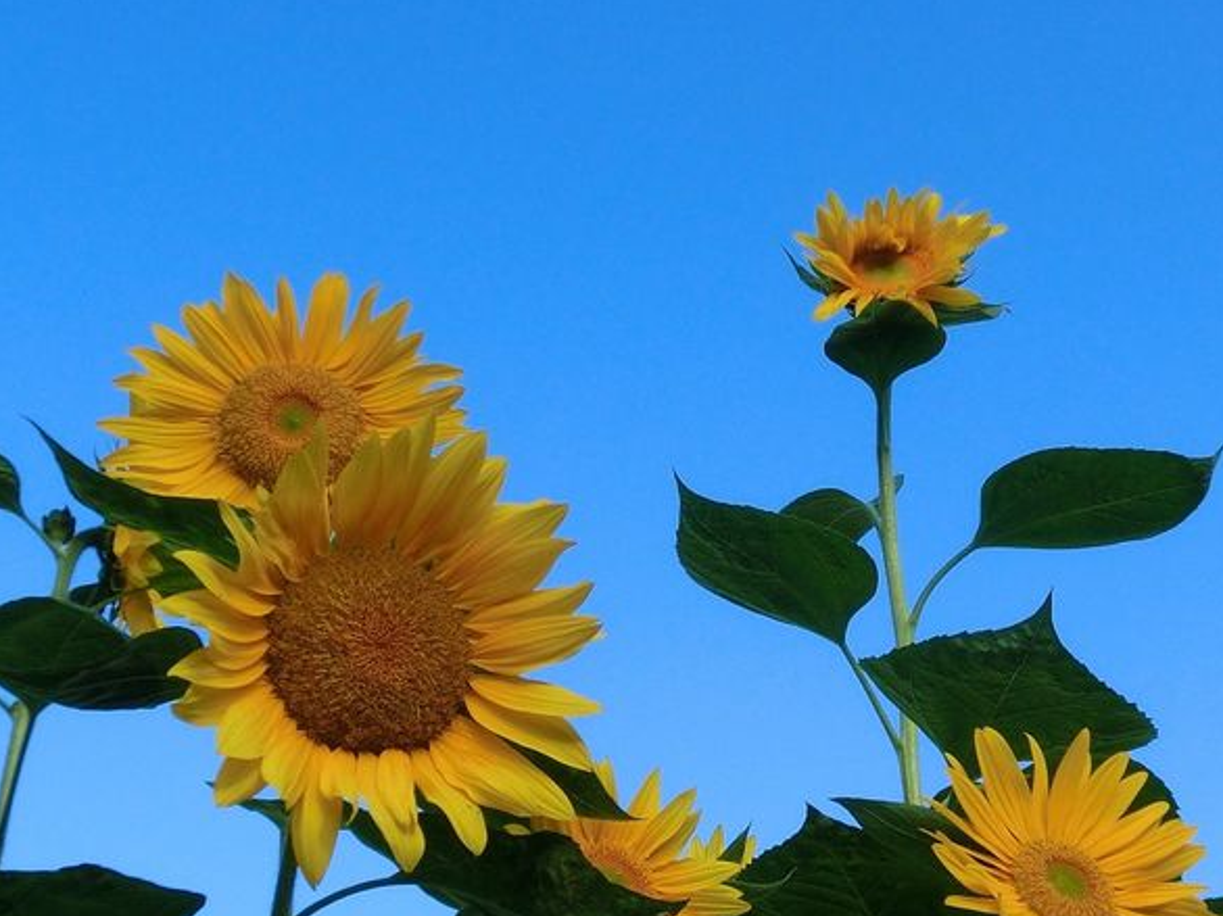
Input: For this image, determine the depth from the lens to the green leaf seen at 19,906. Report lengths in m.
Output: 1.112
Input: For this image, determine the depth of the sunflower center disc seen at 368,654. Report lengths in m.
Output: 1.089
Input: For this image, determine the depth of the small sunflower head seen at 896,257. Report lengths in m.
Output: 1.716
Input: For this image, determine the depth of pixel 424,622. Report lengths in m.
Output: 1.103
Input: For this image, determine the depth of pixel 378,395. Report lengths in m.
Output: 1.296
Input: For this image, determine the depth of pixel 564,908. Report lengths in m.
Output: 1.085
